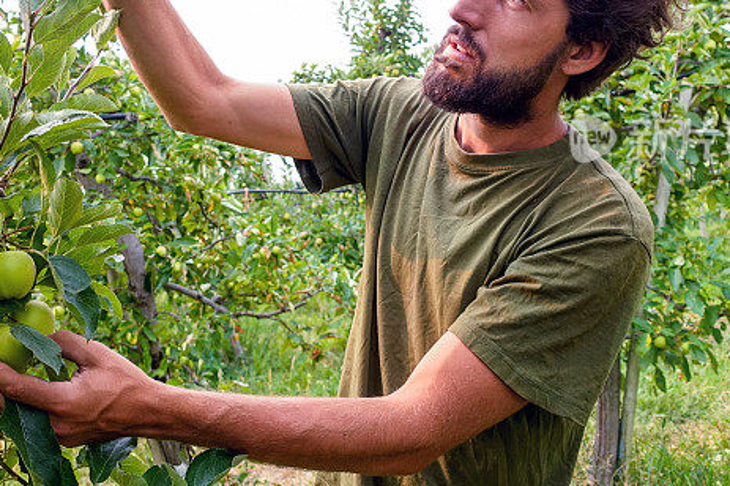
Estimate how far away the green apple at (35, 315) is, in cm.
92.3
